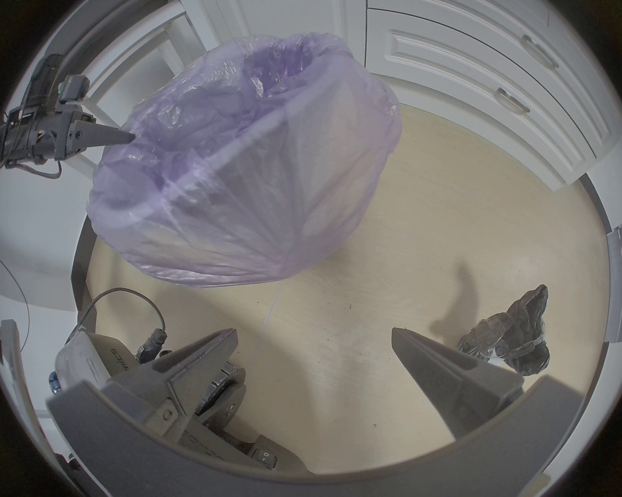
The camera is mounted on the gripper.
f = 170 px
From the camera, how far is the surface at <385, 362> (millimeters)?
225 millimeters
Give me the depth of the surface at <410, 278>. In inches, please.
10.0 inches
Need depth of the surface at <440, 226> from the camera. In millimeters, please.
267 millimeters
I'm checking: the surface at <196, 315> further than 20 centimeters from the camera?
yes
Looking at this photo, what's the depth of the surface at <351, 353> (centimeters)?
23.7 centimeters
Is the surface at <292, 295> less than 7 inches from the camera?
no
